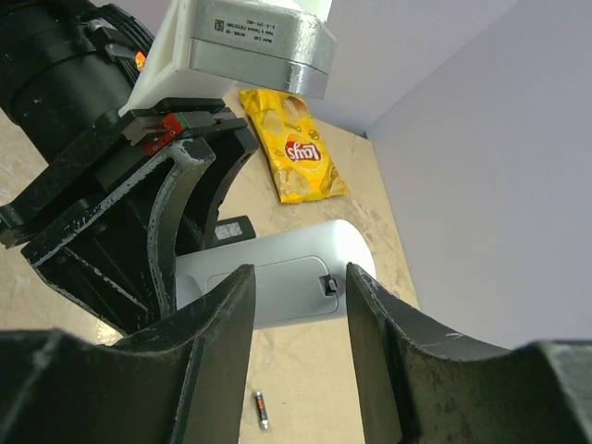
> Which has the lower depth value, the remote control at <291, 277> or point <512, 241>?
the remote control at <291, 277>
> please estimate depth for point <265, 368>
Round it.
roughly 18 inches
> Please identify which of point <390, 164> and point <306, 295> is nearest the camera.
point <306, 295>
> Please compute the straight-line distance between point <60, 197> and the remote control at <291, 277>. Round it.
roughly 4 inches
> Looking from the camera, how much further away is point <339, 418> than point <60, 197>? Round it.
roughly 14 inches
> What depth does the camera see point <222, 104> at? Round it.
roughly 7 inches
